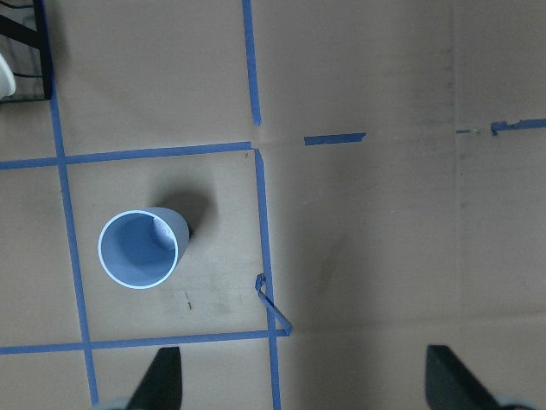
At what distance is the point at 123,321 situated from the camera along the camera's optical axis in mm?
514

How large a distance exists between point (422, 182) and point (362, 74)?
0.483 ft

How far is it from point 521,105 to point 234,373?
0.48 metres

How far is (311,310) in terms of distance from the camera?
507mm

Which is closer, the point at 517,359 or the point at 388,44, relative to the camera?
the point at 388,44

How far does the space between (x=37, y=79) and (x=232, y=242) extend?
0.30 meters

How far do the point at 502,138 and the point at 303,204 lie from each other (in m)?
0.25

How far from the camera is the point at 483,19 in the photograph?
1.496 feet

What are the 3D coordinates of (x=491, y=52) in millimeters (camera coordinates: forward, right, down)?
(461, 253, -177)

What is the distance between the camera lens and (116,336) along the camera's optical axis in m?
0.52

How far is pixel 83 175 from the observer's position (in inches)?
19.28

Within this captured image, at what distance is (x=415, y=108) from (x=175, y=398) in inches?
16.90

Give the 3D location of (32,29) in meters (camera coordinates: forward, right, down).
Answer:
(0.449, -0.271, -0.197)

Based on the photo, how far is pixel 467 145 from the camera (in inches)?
18.71

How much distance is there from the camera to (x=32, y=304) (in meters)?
0.51

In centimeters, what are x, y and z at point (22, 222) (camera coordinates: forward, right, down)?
(49.8, -31.1, 2.2)

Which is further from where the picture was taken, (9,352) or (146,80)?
(9,352)

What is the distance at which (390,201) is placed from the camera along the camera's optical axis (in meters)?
0.49

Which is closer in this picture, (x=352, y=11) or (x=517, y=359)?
(x=352, y=11)

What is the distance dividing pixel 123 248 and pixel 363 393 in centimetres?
35.5

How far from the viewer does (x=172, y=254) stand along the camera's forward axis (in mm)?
493
